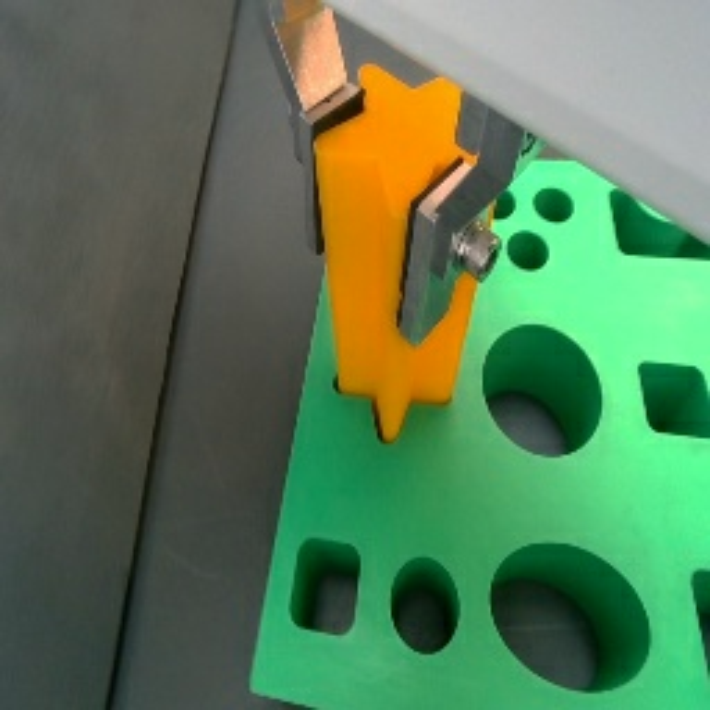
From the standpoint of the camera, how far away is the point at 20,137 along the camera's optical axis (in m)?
0.262

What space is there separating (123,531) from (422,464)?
0.166 metres

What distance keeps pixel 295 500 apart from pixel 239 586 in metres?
0.069

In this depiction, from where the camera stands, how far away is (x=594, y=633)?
19.7cm

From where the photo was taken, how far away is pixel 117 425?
25.1 cm

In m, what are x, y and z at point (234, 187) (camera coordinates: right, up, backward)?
(-0.093, 0.106, -0.358)

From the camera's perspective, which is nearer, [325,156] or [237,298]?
[325,156]

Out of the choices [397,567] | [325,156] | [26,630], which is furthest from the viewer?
[26,630]

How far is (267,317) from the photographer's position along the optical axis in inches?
11.82

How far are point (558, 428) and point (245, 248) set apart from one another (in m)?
0.233

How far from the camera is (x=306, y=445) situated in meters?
0.200

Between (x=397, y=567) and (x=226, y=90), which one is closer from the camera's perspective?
(x=397, y=567)

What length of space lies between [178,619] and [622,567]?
0.208m

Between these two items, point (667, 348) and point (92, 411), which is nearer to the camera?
point (667, 348)

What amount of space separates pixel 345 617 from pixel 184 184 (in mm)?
274

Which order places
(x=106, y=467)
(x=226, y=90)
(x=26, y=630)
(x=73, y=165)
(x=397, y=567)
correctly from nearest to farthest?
(x=397, y=567) → (x=26, y=630) → (x=106, y=467) → (x=73, y=165) → (x=226, y=90)

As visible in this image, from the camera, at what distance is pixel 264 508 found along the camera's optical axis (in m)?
0.246

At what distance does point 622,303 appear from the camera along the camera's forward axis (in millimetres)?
213

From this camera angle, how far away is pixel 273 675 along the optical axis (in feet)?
0.536

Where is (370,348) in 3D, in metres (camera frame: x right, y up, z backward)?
(0.009, 0.003, -0.175)

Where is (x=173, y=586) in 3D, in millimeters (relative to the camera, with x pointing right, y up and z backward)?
(-94, -93, -234)

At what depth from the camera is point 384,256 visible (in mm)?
131
